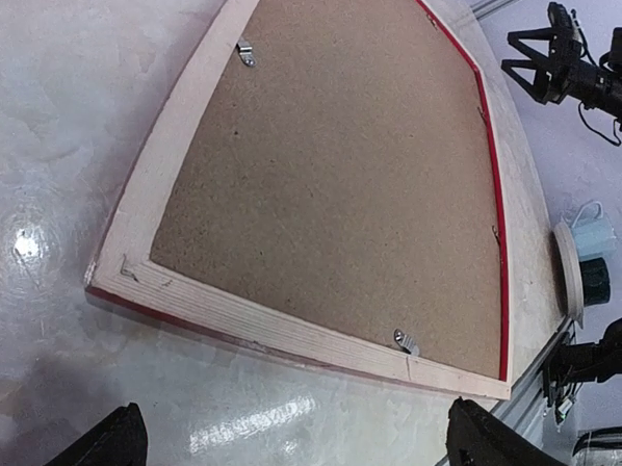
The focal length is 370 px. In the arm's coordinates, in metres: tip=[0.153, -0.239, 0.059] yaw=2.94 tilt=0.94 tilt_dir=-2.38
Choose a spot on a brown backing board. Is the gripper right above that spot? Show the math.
Brown backing board: pixel (332, 200)
Spot straight below the gripper: (210, 404)
Gap right in the picture ≈ 0.060 m
Gap up in the picture ≈ 0.097 m
Picture right, in the arm's axes = (cos(yaw), sin(yaw)) = (cos(2.94), sin(2.94)) = (-0.980, 0.200)
Picture up, in the arm's axes = (-sin(yaw), cos(yaw)) = (-0.200, -0.980)
Move = gap right * picture right + gap up * picture up = 0.060 * (-0.980, 0.200) + 0.097 * (-0.200, -0.980) = (-0.078, -0.083) m
Goal = tip + move = (0.153, -0.239) + (-0.078, -0.083) = (0.075, -0.322) m
Distance to move = sqrt((-0.078)^2 + (-0.083)^2) = 0.114 m
Lined up (within 0.02 m)? 0.114 >= 0.02, so no
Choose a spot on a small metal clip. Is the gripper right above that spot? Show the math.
Small metal clip: pixel (243, 46)
Spot straight below the gripper: (210, 404)
Gap right in the picture ≈ 0.002 m
Gap up in the picture ≈ 0.170 m
Picture right, in the arm's axes = (cos(yaw), sin(yaw)) = (cos(2.94), sin(2.94)) = (-0.980, 0.200)
Picture up, in the arm's axes = (-sin(yaw), cos(yaw)) = (-0.200, -0.980)
Move = gap right * picture right + gap up * picture up = 0.002 * (-0.980, 0.200) + 0.170 * (-0.200, -0.980) = (-0.036, -0.166) m
Goal = tip + move = (0.153, -0.239) + (-0.036, -0.166) = (0.117, -0.405) m
Distance to move = sqrt((-0.036)^2 + (-0.166)^2) = 0.170 m
Lined up (within 0.02 m)? 0.170 >= 0.02, so no
